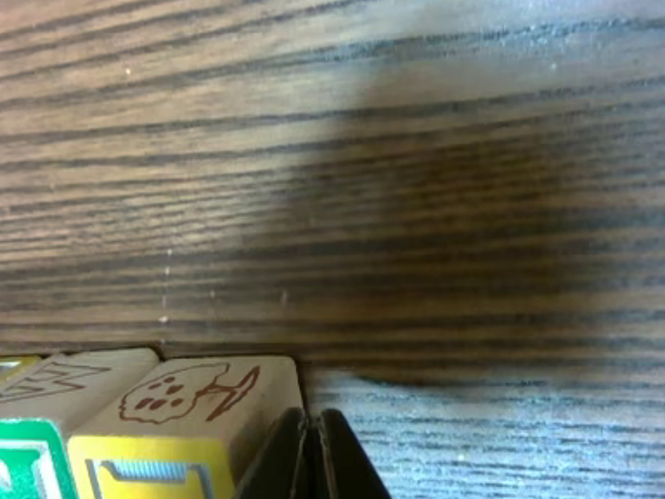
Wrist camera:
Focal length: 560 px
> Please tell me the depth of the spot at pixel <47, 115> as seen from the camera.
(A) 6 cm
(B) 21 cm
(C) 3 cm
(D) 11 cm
(D) 11 cm
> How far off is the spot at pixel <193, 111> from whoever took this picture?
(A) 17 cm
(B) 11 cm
(B) 11 cm
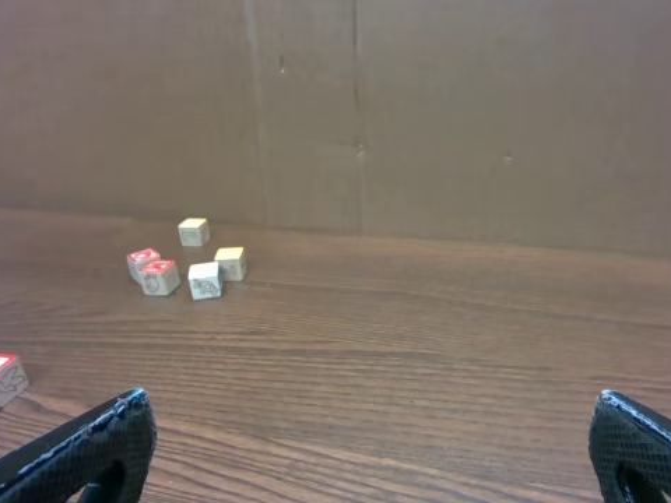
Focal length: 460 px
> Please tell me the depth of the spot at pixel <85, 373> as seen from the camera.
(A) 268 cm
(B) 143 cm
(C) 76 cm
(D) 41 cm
(D) 41 cm
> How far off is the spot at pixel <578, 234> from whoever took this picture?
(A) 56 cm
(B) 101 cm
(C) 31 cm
(A) 56 cm
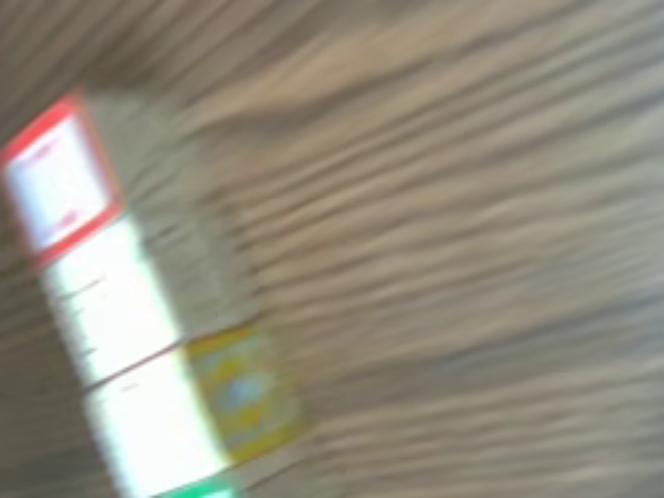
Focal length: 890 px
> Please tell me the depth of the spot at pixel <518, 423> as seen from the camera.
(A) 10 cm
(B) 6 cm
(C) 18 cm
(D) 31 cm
(C) 18 cm
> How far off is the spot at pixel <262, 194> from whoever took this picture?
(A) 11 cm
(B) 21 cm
(B) 21 cm
